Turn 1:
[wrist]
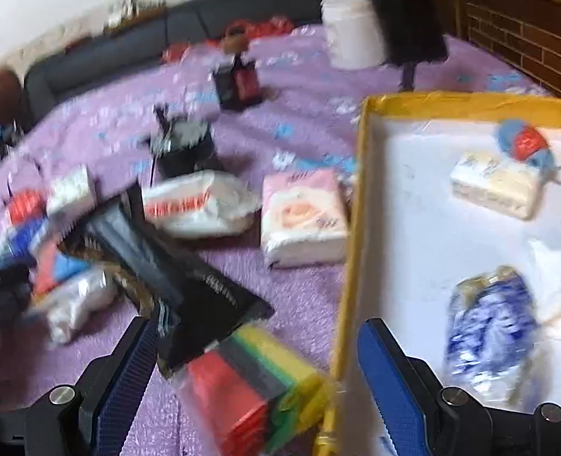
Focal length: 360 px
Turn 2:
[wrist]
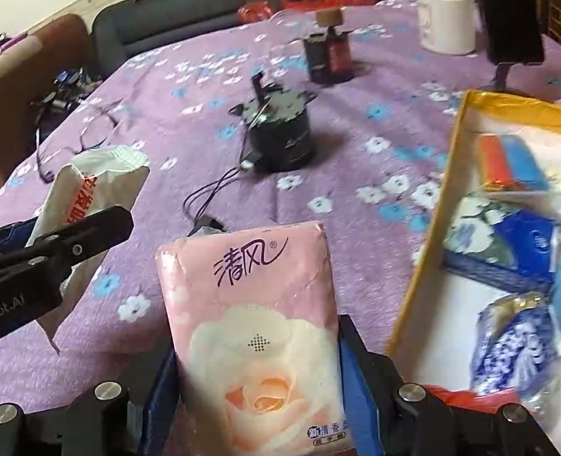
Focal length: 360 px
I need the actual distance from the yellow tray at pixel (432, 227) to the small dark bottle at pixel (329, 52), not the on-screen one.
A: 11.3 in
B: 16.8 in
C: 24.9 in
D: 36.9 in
A
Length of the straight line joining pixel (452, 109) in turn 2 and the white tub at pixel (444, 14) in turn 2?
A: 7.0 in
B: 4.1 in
A
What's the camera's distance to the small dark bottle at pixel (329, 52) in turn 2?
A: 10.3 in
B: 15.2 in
B
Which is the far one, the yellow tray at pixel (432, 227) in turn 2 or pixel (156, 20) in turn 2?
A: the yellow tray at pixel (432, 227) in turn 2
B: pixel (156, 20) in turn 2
B
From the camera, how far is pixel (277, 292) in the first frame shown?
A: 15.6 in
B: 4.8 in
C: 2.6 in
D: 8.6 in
D
